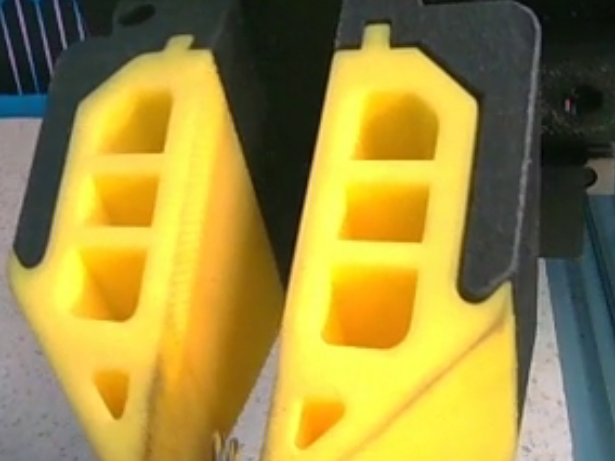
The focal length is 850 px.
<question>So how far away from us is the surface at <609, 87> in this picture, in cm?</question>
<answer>13.8 cm.</answer>
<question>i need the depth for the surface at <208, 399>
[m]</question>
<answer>0.116 m.</answer>
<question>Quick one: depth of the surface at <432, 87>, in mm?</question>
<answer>106 mm.</answer>
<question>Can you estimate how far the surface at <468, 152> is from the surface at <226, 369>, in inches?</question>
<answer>1.9 in.</answer>
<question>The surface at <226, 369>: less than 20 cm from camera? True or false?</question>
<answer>True.</answer>
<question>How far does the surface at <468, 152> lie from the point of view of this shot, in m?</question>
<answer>0.102 m.</answer>
